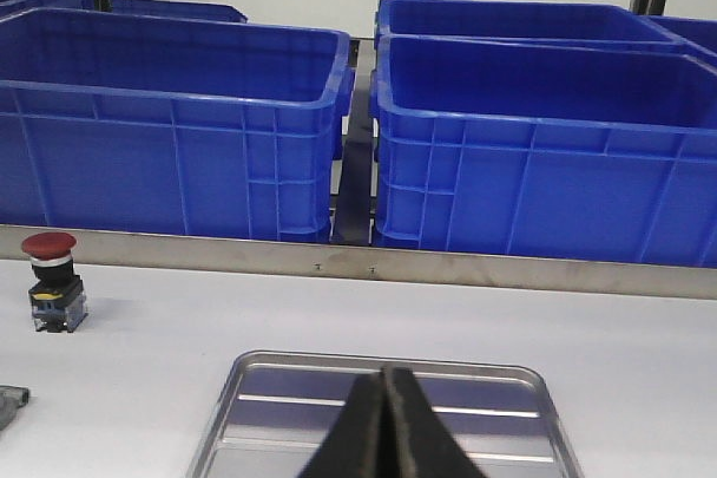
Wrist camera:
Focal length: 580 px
(1) Lateral offset direction of the red-capped push button at pixel x=43, y=246 relative to the TCP: left or right? Tell me briefly.
Solution: Easy: left.
(2) In order to align with the silver-grey metal tray at pixel x=278, y=405, should the arm translate left or right? Tell me briefly.
Solution: Left!
(3) What is the remaining forward travel for the fingers to reach the red-capped push button at pixel x=43, y=246? Tell me briefly.
Solution: Something like 33.0 centimetres.
(4) What's the forward offset of the silver-grey metal tray at pixel x=278, y=405 from the fingertips along the tool axis? Tell me briefly.
Solution: Approximately 25.0 centimetres.
